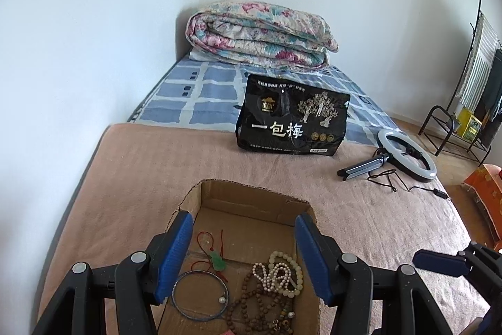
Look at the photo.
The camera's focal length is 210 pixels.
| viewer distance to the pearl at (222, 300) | 22 centimetres |
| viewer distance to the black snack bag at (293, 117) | 42 centimetres |
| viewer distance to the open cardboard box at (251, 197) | 30 centimetres |
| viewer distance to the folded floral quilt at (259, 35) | 87 centimetres |
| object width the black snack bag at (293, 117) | 15 centimetres |
